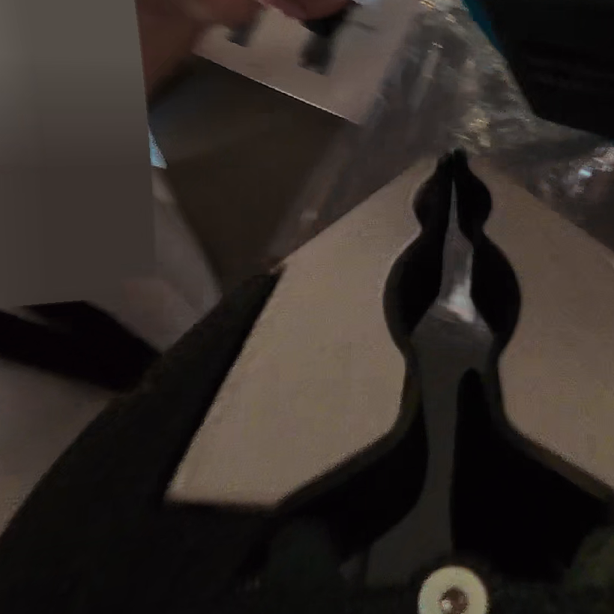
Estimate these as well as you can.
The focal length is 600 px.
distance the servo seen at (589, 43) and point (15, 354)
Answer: about 20.6 cm
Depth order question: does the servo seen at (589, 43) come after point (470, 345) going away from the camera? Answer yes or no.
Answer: no
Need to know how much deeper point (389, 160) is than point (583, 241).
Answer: about 15.4 cm
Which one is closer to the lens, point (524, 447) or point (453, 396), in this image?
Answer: point (524, 447)
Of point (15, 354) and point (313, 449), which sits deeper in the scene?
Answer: point (15, 354)
